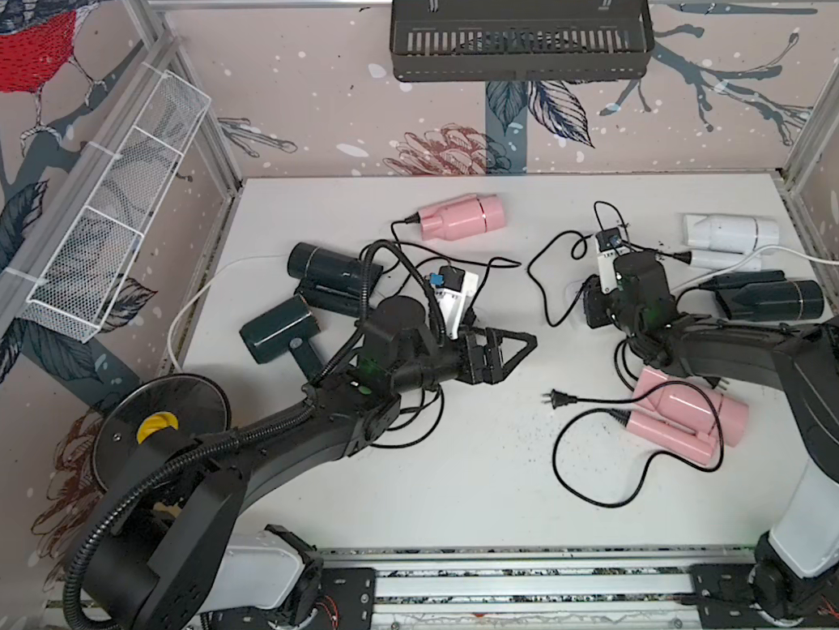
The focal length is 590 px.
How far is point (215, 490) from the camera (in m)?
0.435
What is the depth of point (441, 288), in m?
0.754
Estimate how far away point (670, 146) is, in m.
1.225
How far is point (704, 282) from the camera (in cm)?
104.7
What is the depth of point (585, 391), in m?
0.923
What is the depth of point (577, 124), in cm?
119.0
